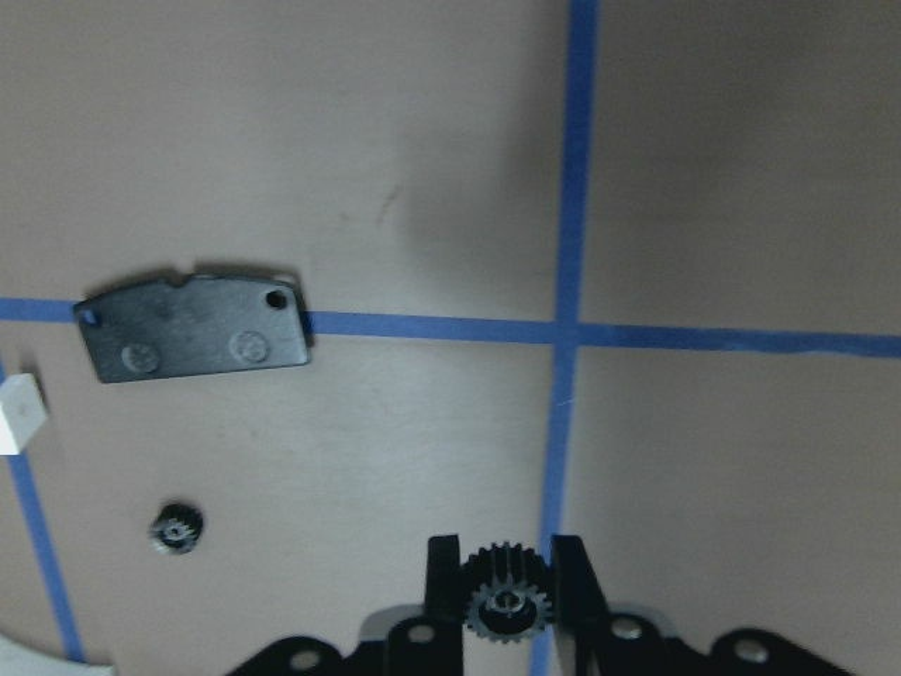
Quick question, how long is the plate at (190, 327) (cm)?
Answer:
approx. 8.8 centimetres
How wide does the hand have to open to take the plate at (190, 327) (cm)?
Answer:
approx. 3.9 centimetres
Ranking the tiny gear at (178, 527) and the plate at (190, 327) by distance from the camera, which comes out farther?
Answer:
the tiny gear
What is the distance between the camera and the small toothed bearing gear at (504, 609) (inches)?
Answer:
approx. 5.9 inches
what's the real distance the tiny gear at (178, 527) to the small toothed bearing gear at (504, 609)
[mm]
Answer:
approx. 201 millimetres
